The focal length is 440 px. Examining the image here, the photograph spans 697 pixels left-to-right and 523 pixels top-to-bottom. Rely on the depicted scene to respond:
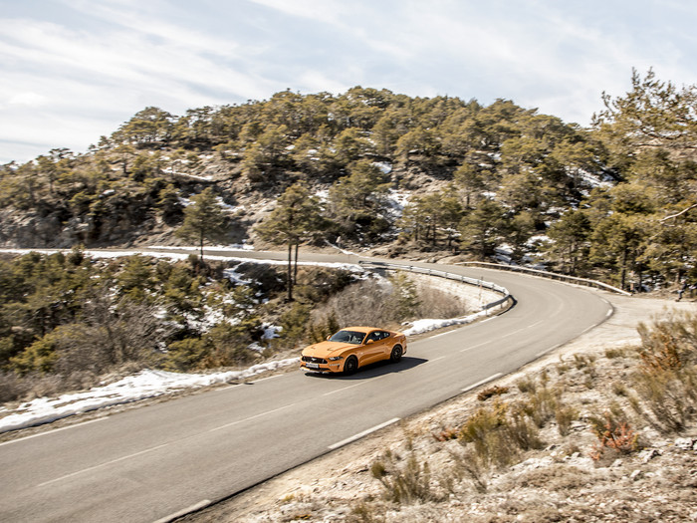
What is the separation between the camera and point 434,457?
26.5ft

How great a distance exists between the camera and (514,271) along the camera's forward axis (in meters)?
50.3

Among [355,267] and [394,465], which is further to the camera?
[355,267]

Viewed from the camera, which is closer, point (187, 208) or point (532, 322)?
point (532, 322)

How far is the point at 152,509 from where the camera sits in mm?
6554

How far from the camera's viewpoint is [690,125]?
10188mm

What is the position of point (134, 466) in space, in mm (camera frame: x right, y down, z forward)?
(-3715, 3577, 7848)

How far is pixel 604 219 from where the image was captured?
1888 inches

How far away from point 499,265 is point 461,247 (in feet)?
36.0

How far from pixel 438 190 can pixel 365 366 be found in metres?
66.0

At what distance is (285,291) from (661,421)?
4509cm

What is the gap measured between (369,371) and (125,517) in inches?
372

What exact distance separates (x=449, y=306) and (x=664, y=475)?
32.1 m

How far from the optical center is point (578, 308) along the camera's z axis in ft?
91.7

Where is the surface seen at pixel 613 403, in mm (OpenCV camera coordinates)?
(4827, 2588, 7939)

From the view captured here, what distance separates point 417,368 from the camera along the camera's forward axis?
1490cm

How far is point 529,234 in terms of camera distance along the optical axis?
61.9 m

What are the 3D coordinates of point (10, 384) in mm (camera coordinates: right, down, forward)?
(-13325, 4836, 17907)

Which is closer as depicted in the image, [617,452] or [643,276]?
[617,452]

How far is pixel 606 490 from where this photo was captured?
5363 mm

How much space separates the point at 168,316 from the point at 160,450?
88.6ft

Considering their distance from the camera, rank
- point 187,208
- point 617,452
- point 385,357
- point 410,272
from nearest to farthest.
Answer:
point 617,452, point 385,357, point 410,272, point 187,208

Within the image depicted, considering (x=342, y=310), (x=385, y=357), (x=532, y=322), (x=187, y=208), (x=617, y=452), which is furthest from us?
(x=187, y=208)
